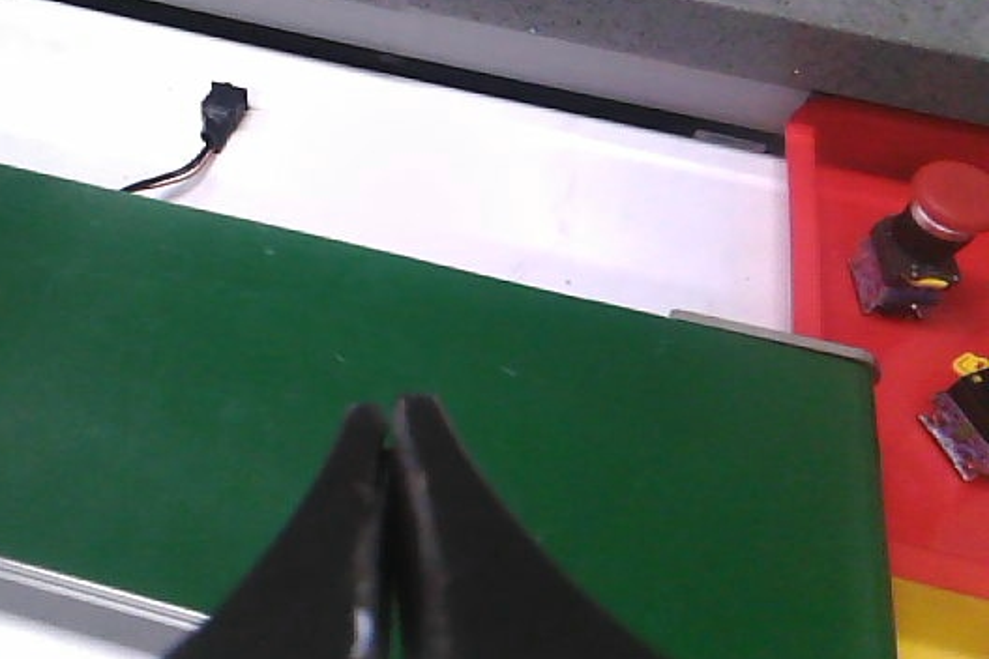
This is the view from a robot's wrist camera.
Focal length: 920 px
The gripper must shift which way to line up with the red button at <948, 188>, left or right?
Right.
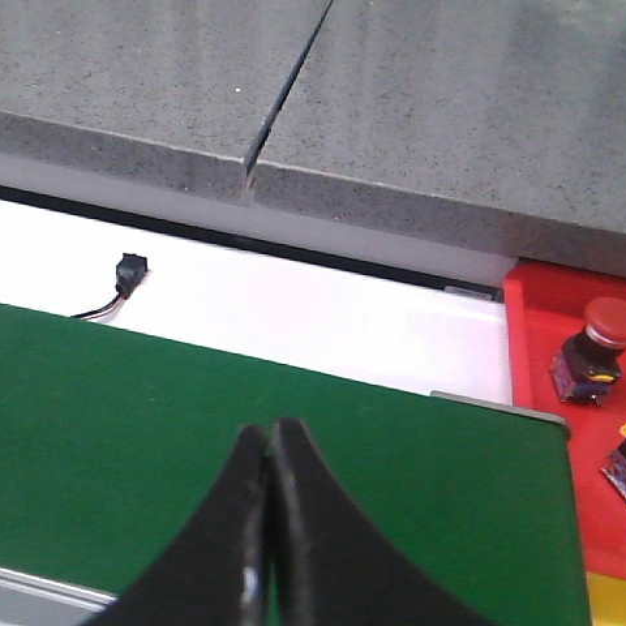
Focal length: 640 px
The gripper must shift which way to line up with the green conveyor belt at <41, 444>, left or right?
Left.
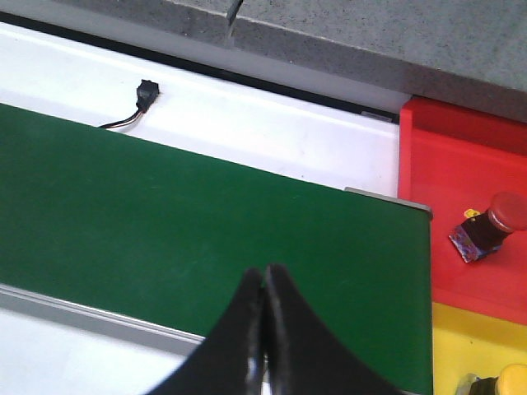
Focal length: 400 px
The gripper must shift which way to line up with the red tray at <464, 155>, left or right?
Right.
